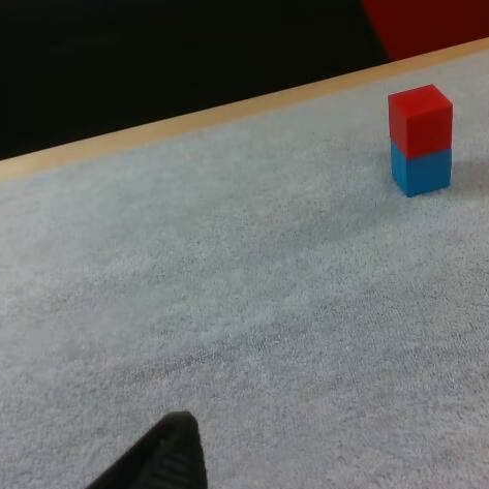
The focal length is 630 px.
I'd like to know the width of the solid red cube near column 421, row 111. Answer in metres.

Approx. 0.055 metres

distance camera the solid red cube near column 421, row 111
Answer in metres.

Approx. 0.493 metres

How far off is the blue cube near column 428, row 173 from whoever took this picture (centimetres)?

Approx. 53.0 centimetres

